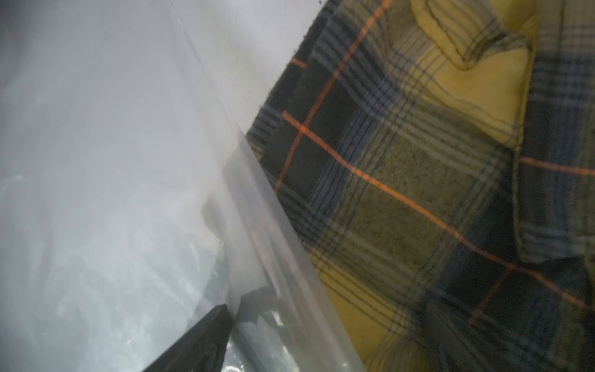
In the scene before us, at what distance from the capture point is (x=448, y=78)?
0.10 m

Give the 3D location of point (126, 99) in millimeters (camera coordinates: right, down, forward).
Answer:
(-109, -52, 129)

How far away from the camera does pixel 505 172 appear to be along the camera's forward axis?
0.283ft

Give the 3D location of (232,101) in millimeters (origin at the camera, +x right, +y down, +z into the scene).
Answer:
(-40, -47, 119)

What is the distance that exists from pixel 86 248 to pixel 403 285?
0.18 metres

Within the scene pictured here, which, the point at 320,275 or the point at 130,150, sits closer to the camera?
the point at 320,275

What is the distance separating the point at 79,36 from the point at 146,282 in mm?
153

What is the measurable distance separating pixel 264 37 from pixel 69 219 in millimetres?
158

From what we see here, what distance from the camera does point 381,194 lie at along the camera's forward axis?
3.79 inches

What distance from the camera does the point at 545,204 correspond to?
0.261 feet

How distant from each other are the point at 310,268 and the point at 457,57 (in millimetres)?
124

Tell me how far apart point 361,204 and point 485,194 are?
50 millimetres

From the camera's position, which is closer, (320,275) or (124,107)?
(320,275)

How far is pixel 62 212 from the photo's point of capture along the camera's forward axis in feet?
0.43

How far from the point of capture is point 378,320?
9.9 centimetres

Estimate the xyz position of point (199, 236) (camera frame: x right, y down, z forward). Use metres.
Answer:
(-0.058, 0.025, 0.118)

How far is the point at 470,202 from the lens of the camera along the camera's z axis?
9.0cm

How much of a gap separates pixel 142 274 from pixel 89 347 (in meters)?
0.05

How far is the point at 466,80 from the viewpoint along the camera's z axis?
0.10 meters

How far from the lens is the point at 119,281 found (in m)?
0.12

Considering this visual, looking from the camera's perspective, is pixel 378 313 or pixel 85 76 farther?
pixel 85 76
